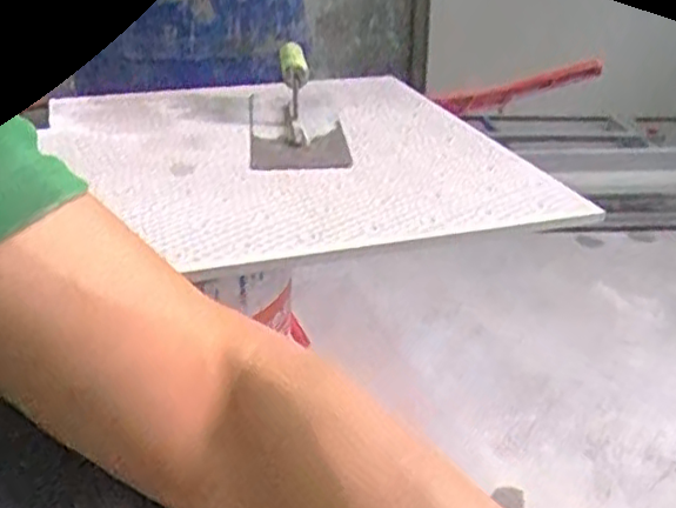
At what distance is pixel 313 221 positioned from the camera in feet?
2.132

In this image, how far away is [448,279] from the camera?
47.34 inches

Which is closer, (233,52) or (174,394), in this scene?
(174,394)

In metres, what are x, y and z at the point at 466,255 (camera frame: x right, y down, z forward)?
(0.209, 0.003, 1.205)

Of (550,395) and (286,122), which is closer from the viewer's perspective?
(286,122)

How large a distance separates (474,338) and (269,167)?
20.28 inches

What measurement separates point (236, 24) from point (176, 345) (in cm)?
128.3

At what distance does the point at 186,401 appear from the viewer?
24.1 centimetres

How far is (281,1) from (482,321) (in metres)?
0.738

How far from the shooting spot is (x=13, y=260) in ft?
0.717

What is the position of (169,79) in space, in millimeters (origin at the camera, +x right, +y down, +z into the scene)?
(-320, -333, 1410)

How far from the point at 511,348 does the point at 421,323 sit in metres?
0.162

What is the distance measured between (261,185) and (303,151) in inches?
3.48

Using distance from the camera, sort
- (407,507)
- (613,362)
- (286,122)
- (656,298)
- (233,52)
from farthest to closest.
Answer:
(233,52)
(656,298)
(613,362)
(286,122)
(407,507)

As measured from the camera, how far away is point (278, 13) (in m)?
1.429

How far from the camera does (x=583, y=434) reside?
957 mm

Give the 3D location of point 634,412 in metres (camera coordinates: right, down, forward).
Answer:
(0.388, 0.207, 0.964)

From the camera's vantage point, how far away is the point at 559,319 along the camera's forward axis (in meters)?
1.161

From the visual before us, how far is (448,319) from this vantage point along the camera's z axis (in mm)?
1175

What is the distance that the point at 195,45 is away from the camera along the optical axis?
1413mm

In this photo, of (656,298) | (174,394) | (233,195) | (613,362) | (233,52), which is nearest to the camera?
(174,394)

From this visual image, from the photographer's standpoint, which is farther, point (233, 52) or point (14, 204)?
point (233, 52)

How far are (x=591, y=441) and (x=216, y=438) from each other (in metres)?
0.809
